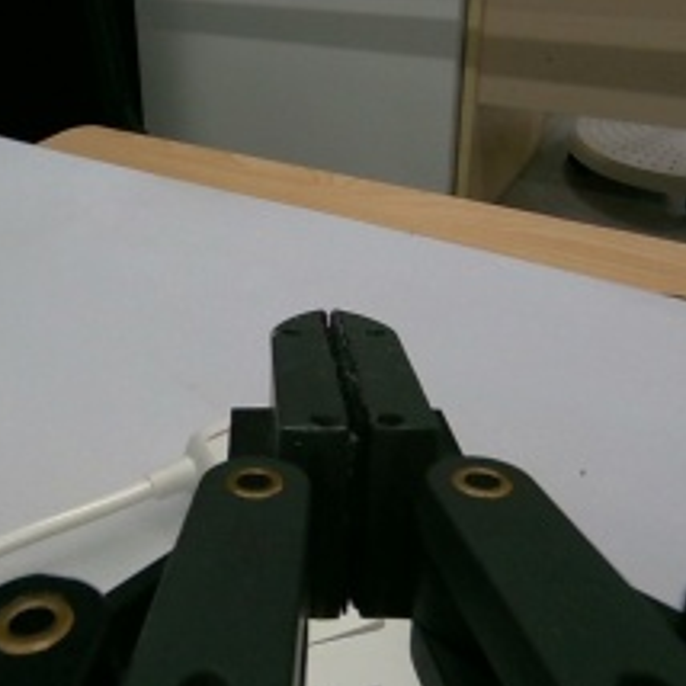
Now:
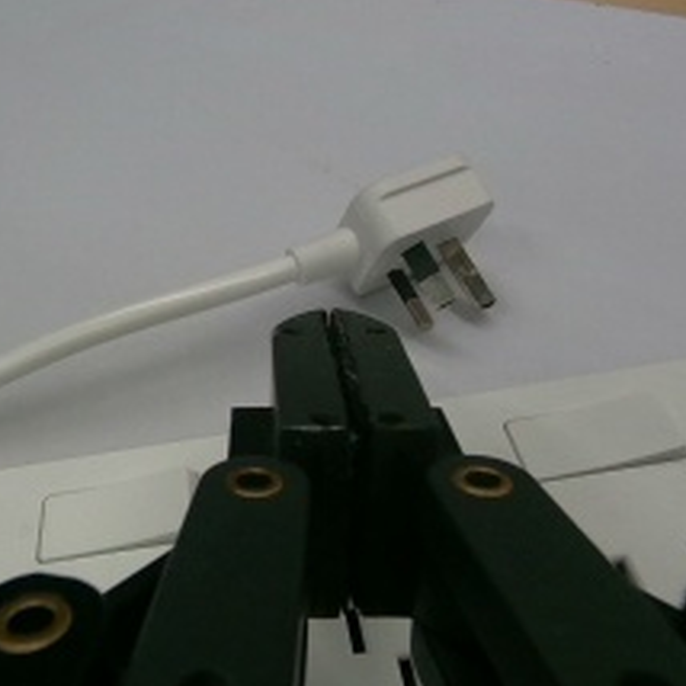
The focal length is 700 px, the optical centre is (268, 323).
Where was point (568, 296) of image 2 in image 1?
hidden
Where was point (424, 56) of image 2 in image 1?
[278, 281]
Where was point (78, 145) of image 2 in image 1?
[2, 366]
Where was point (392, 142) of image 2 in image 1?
[245, 362]
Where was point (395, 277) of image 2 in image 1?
hidden
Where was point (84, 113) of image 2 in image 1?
[8, 335]
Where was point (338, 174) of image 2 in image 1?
[201, 392]
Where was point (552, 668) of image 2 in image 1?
on the gripper
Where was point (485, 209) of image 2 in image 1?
hidden
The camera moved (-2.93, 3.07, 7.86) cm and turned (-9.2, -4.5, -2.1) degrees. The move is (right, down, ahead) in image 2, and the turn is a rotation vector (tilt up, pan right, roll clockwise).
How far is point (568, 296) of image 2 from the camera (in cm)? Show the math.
Match in image 1: hidden, so can't triangulate
Depth ≈ 18.7 cm
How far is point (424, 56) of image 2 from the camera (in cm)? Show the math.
Match in image 1: (278, 281)
Lens distortion: small
Without the rotation = (278, 281) rotated by (9.2, 4.5, 2.1) degrees = (338, 167)
Shift in y = 167 − 56 = 111 px
Pixels from centre = 167 − 323 = -156 px
Depth = (focal length × move down − pixels from centre × move ahead) ÷ shift = (700 × 3.07 − (-156) × 7.86) ÷ 111 = (2149 − (-1226.16)) ÷ 111 = 3375.16 ÷ 111 = 30.4 cm
